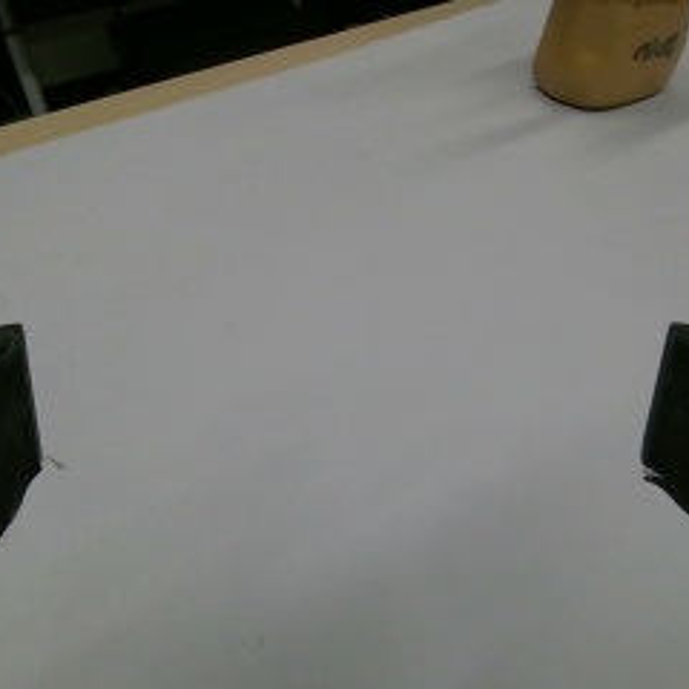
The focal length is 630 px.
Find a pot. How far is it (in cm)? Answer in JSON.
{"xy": [615, 50], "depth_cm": 34.6}
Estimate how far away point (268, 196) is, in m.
0.327
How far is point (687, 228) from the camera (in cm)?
28.2
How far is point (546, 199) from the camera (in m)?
0.307
